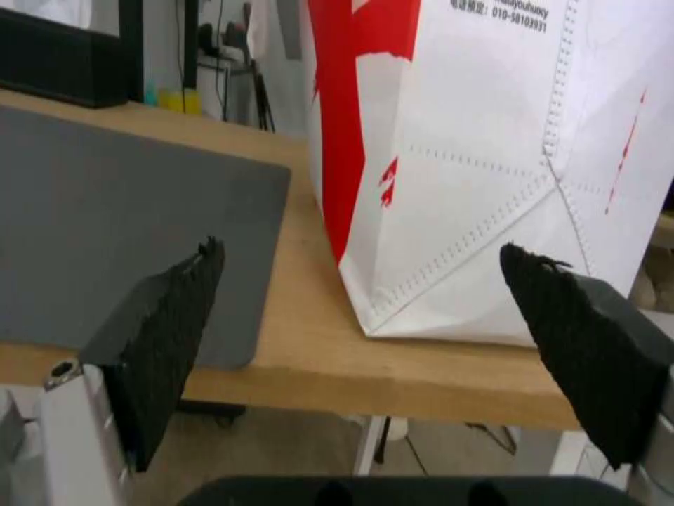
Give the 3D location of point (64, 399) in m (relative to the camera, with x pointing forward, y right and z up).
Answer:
(0.065, -0.052, -0.021)

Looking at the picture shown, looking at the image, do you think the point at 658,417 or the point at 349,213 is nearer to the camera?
the point at 658,417

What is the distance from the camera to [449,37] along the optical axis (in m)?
0.190

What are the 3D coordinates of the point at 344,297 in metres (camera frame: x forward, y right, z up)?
(0.265, 0.006, -0.026)

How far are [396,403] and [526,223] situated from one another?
0.379ft

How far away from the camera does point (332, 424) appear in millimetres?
1276

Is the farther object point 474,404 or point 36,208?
point 36,208

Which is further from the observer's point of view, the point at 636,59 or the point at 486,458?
the point at 486,458

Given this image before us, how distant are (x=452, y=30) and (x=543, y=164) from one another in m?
0.081

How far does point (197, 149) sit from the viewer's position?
1.679 ft

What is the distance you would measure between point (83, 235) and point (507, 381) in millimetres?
321

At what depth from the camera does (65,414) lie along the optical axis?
63 mm

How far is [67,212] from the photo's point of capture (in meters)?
0.284

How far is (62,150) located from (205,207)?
0.604 ft

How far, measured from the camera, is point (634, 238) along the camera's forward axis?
228 mm

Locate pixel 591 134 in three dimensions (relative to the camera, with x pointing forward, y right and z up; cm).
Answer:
(20.3, 15.3, 5.3)

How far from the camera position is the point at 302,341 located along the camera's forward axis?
212 millimetres

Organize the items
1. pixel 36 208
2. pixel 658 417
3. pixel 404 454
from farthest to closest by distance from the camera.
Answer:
pixel 404 454
pixel 36 208
pixel 658 417

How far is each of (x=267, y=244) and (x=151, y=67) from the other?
0.895m

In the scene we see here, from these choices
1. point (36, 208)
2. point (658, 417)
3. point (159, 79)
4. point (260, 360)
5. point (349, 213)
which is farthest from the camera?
point (159, 79)

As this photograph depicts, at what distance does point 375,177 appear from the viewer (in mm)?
212

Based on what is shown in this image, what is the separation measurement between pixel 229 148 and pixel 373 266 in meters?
0.420

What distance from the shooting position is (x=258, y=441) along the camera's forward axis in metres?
1.144
